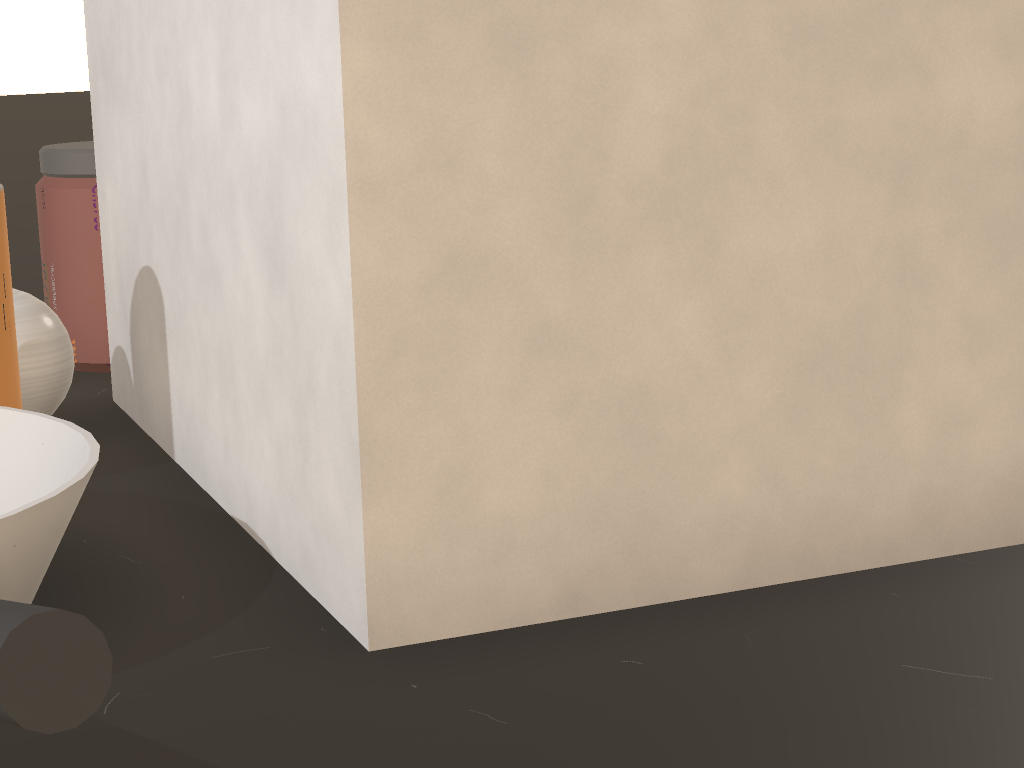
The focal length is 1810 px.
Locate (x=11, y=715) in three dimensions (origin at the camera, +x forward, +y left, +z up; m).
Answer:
(0.315, 0.087, -0.058)

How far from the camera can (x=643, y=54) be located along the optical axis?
51.7 centimetres

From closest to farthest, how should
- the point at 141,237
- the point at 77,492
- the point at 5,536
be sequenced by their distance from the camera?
the point at 5,536 < the point at 77,492 < the point at 141,237

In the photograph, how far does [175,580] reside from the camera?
0.588 metres

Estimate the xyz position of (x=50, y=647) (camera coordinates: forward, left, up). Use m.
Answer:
(0.319, 0.081, -0.047)

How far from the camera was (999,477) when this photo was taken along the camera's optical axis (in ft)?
1.943

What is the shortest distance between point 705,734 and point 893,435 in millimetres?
160

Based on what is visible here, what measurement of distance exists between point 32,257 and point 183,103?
0.827 m

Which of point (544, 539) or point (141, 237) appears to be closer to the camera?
point (544, 539)

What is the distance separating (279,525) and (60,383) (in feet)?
0.770

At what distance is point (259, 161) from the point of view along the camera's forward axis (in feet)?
1.882

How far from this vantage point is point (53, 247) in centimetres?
94.3

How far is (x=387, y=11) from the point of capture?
486 mm

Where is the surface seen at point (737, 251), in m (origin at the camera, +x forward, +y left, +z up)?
(0.540, -0.067, 0.040)

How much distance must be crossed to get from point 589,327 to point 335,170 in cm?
8.7

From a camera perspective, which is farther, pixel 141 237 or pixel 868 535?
pixel 141 237

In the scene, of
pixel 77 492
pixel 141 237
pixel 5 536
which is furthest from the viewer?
pixel 141 237

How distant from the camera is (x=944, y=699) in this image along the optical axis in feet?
1.535

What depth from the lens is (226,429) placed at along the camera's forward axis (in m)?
0.656

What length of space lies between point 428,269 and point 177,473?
0.262 m

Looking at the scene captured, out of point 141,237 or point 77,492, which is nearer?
point 77,492

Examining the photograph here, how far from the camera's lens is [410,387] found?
50.7 centimetres

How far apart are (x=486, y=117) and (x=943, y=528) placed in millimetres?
208
